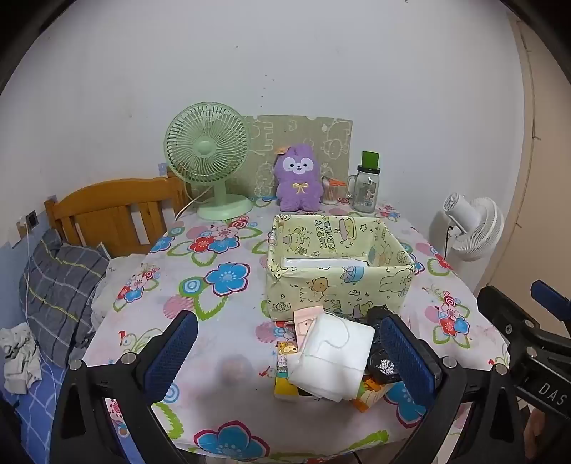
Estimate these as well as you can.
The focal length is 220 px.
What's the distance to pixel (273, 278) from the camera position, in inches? 9.8
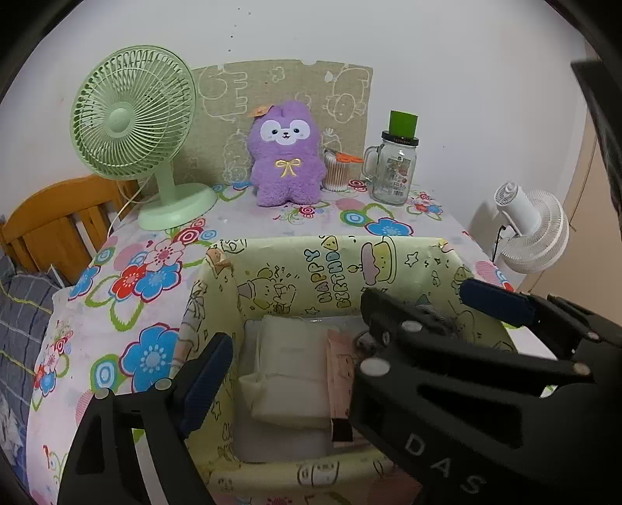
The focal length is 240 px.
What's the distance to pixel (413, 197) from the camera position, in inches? 19.1
